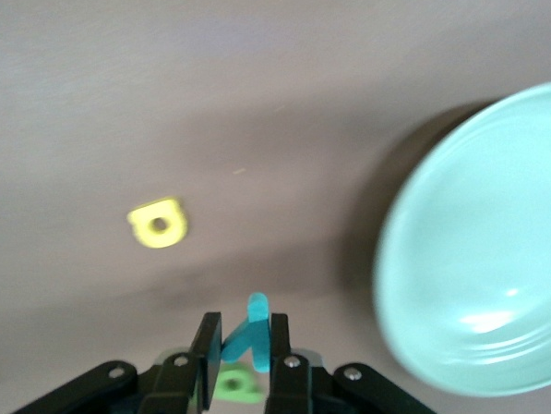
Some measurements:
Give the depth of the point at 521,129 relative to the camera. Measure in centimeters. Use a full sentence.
The point at 521,129 lies at roughly 20.3 cm from the camera.
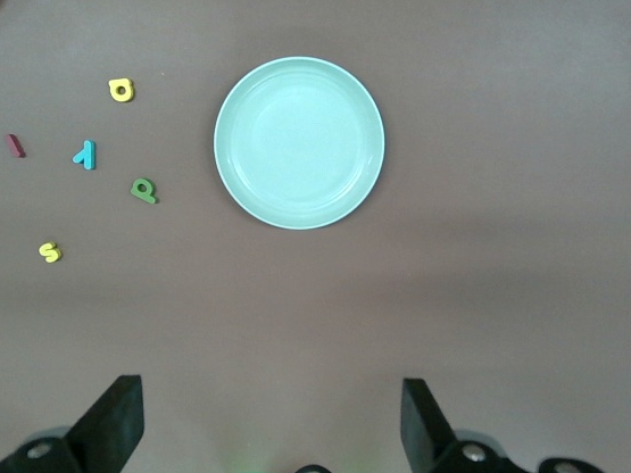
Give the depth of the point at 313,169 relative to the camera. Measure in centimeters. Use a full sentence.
The point at 313,169 lies at roughly 53.9 cm from the camera.
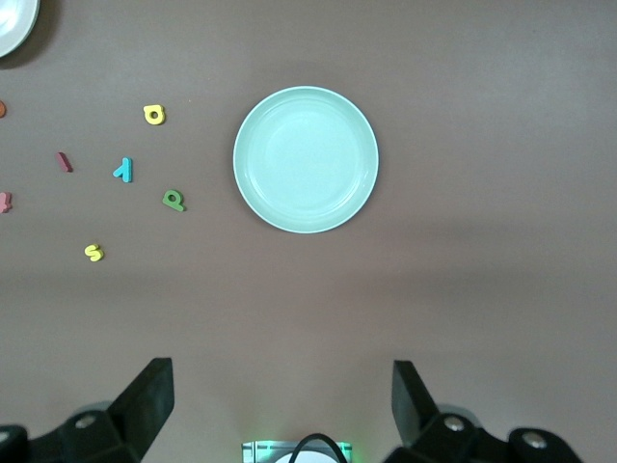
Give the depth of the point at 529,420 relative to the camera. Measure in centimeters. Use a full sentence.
The point at 529,420 lies at roughly 65.6 cm from the camera.
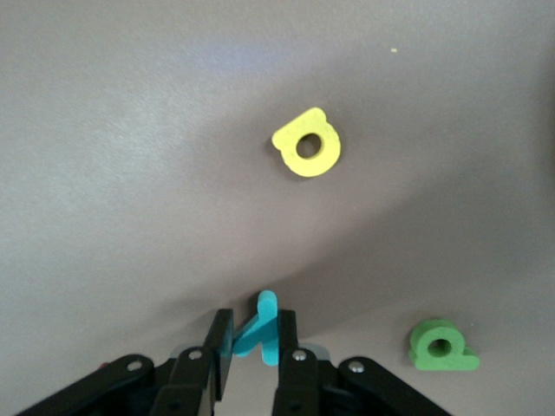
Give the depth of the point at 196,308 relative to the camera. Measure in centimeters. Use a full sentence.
The point at 196,308 lies at roughly 16.3 cm from the camera.
